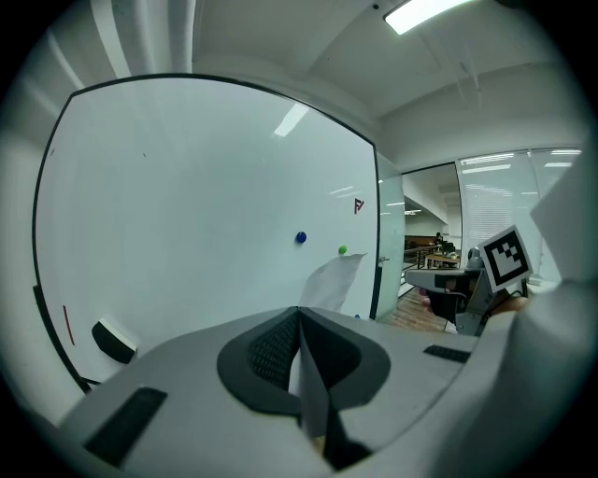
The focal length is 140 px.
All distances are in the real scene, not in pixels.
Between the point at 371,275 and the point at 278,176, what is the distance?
1.745 feet

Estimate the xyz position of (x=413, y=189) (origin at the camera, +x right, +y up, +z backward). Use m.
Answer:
(2.308, 1.014, -2.303)

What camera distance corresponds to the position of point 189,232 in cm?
24.2

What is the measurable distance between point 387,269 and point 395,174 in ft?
5.339

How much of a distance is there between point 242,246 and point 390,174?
8.276ft

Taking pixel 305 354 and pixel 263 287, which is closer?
pixel 305 354

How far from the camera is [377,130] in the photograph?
199.1cm

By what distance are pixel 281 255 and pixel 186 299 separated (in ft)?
0.787

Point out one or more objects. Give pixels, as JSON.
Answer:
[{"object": "paper", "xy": [332, 279]}]

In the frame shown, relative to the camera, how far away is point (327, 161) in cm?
40.8

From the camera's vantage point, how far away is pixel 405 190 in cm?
214.7

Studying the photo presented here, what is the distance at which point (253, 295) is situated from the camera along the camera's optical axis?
31.5cm

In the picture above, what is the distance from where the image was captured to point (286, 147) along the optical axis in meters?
0.337

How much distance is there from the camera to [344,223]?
0.456 meters

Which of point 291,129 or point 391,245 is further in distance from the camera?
point 391,245

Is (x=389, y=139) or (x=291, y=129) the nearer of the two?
(x=291, y=129)

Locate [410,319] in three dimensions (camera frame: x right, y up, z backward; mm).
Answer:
(2039, -1481, -1970)

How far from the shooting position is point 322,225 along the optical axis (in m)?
0.409
